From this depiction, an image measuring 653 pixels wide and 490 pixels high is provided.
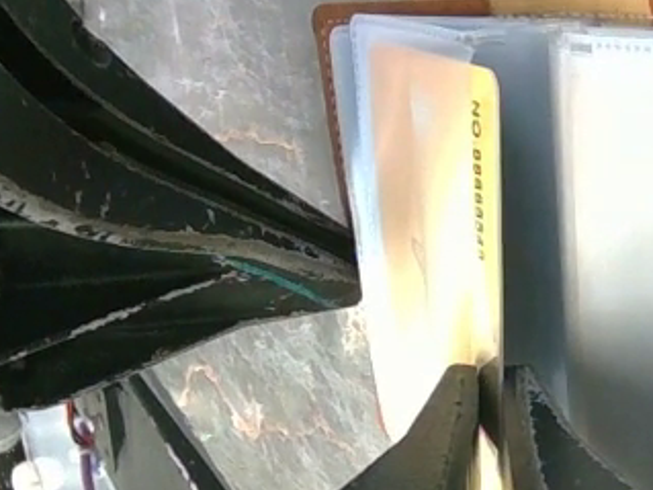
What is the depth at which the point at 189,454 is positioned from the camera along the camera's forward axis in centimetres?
42.4

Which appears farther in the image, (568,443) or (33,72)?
(33,72)

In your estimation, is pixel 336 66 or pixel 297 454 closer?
pixel 336 66

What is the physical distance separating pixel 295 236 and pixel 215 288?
0.066 ft

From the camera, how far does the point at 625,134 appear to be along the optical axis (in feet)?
0.364

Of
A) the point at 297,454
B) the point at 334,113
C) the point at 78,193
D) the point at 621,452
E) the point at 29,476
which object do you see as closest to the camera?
the point at 621,452

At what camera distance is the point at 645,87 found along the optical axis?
10.6 cm

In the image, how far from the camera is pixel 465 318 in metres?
0.143

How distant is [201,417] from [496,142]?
0.913ft

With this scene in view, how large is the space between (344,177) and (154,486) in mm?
330

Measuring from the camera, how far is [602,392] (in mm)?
126

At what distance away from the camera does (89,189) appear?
0.496ft

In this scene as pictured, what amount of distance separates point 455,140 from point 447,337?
0.117ft

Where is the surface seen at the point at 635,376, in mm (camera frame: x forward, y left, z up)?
(119, -43, -18)

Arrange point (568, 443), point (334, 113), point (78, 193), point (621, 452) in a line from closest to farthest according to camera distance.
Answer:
point (568, 443)
point (621, 452)
point (78, 193)
point (334, 113)

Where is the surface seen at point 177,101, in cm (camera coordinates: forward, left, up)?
(30.8, 4.7, 4.7)

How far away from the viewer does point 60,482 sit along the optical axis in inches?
32.47

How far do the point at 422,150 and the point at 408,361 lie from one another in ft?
0.148

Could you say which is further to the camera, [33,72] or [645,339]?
[33,72]

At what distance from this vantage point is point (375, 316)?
190mm

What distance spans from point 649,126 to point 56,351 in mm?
132

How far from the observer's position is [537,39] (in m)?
0.124

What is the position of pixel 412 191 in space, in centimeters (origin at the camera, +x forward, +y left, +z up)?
(15.9, -1.6, 0.9)
